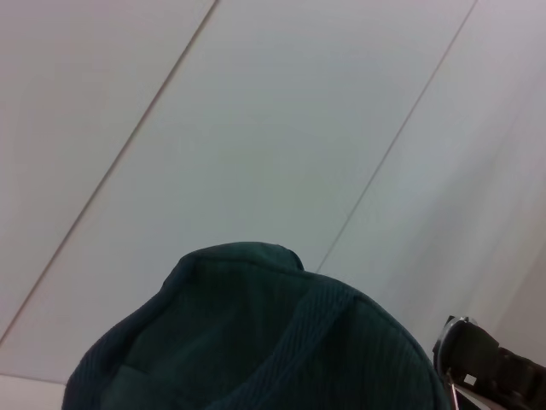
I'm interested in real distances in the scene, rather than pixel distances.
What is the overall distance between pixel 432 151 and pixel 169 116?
50.8cm

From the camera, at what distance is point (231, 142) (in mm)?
523

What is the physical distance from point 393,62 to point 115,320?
0.451 meters

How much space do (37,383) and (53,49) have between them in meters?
0.290

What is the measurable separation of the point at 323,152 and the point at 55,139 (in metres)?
0.327

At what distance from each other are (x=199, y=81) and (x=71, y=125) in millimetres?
121

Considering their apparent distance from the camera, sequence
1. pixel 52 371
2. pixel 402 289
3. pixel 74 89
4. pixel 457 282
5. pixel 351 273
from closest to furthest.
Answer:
pixel 74 89, pixel 52 371, pixel 351 273, pixel 402 289, pixel 457 282

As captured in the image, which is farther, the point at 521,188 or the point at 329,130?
the point at 521,188

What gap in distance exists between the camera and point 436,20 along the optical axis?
0.690 meters

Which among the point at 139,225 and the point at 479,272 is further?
the point at 479,272

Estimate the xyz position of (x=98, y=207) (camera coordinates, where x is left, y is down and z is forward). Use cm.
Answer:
(14.5, 0.0, 44.7)

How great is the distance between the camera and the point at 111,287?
49.0 centimetres

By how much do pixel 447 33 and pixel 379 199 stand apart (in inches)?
9.69

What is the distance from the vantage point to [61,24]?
14.54 inches

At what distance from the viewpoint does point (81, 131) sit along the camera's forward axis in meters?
0.410

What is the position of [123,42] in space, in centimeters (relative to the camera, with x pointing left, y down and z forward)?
(11.2, -12.8, 40.5)

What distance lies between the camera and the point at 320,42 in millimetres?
554

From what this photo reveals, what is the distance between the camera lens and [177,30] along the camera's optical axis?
1.416 ft

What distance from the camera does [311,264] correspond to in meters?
0.713

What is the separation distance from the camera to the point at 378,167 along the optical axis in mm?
734

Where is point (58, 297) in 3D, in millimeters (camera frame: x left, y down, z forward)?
(182, 78, 456)

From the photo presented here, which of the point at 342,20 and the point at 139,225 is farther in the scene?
the point at 342,20

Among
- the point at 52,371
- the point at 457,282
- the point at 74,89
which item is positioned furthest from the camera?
the point at 457,282
